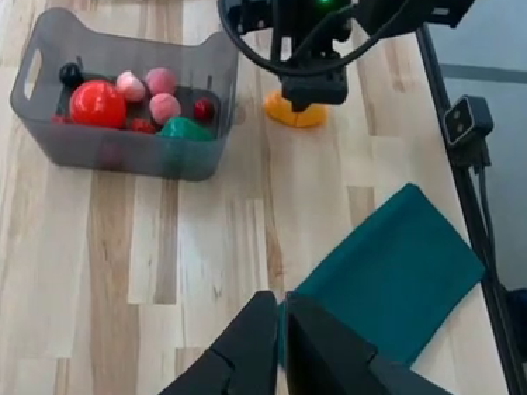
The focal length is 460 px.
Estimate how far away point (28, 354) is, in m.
0.386
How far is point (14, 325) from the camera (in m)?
0.394
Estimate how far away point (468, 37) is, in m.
1.967
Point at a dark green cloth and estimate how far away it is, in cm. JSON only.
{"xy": [391, 272], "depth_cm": 45.6}
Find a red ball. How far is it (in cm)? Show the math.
Position in the image: (89, 103)
Endpoints: (69, 100), (126, 106)
Size in the image = √((126 - 69)² + (106 - 100)²) = 57 px
True size ≈ 5.6 cm
Distance = focal length × true size / size in the image = 460 × 5.6 / 57 = 45.2 cm
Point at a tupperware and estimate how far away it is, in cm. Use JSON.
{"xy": [125, 108], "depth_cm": 49.4}
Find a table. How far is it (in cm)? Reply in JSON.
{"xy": [4, 260], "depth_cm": 41.5}
